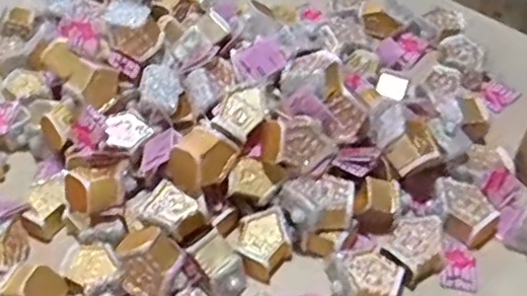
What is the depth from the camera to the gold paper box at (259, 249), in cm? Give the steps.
Edges: (244, 217), (268, 282)
Physical size across the view ≈ 8.7 cm
Apparent size = √((268 − 244)² + (282 − 217)²) = 69 px
Focal length ≈ 600 px
Depth = focal length × physical size / apparent size = 600 × 8.7 / 69 = 75.7 cm
